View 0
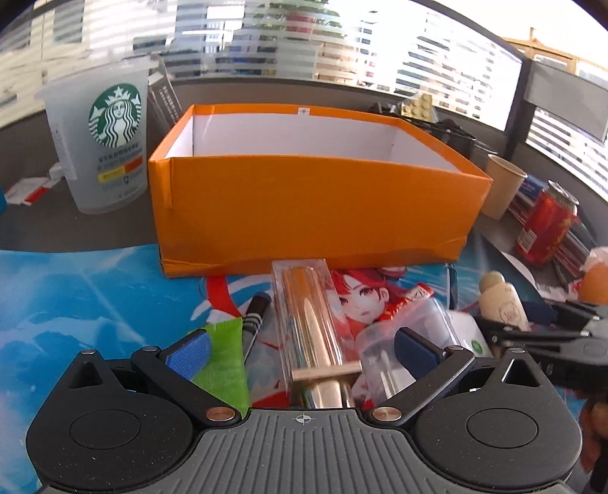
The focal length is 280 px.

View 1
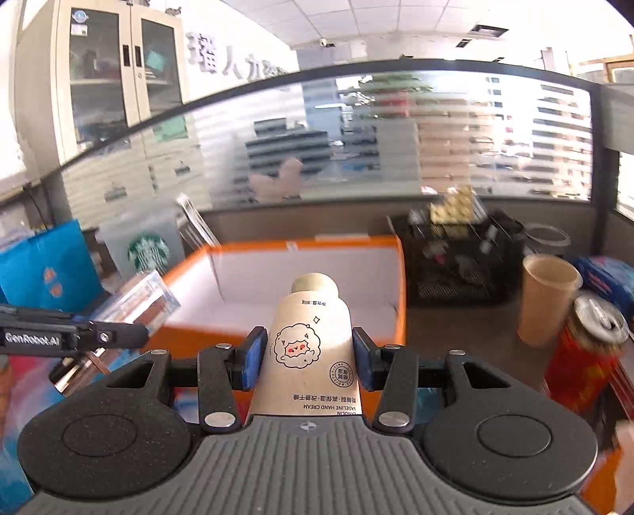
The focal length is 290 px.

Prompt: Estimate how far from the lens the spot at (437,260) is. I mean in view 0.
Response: 268 millimetres

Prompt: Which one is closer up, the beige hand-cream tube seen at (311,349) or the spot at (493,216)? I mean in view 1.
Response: the beige hand-cream tube seen at (311,349)

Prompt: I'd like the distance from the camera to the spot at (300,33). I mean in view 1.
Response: 3384 millimetres

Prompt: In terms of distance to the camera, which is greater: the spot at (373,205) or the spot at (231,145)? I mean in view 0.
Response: the spot at (231,145)

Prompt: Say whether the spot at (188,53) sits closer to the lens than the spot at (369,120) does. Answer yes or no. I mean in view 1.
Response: no

